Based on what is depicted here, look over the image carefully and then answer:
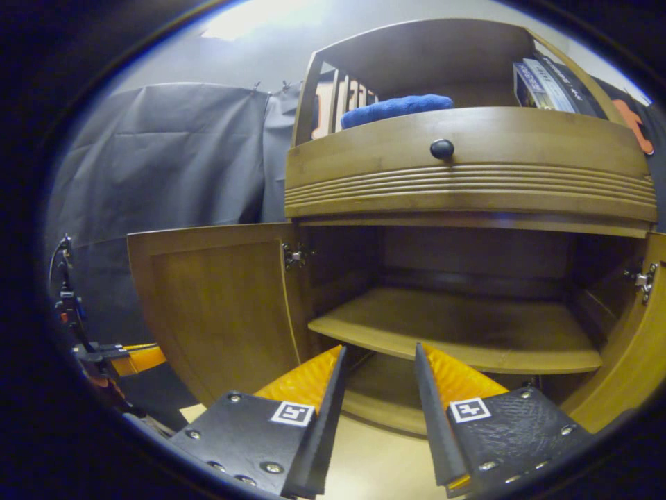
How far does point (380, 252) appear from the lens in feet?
2.184

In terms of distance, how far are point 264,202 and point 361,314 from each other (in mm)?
703

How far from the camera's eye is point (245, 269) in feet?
1.111

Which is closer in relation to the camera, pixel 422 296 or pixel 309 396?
pixel 309 396

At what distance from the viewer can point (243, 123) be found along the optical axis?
0.841m

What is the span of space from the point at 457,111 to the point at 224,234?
1.179 ft

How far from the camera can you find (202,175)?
0.796 meters

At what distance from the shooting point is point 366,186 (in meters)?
0.270

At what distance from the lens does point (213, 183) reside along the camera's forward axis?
842 millimetres

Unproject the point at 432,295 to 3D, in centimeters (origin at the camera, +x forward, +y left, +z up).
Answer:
(49.8, -24.1, -12.8)

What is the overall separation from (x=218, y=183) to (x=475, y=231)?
984mm

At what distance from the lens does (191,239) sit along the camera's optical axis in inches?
10.64

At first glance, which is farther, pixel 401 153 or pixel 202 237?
pixel 202 237

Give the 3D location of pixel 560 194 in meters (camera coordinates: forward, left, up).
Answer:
(0.117, -0.201, 0.062)

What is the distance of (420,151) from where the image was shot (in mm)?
219

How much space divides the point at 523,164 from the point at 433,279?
469 millimetres

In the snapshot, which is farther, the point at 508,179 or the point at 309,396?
the point at 508,179
